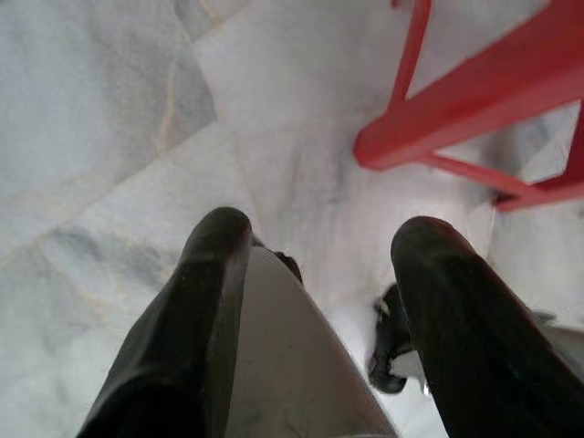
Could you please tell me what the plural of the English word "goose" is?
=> The plural of "goose" is "geese".
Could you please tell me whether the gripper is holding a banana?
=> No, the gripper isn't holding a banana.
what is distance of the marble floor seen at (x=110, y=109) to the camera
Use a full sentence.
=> The estimated depth of the marble floor seen at (x=110, y=109) from the camera is 60.6 cm.
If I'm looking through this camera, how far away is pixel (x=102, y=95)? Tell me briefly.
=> The image puts pixel (x=102, y=95) at a depth of 60.4 cm.
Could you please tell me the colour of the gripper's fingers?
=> Black
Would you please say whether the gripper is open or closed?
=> Open
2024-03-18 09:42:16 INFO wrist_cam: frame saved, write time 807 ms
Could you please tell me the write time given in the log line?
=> The write time given is 807 ms.
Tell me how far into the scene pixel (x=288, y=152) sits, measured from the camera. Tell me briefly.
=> Pixel (x=288, y=152) has a depth from the camera of 63.9 cm.
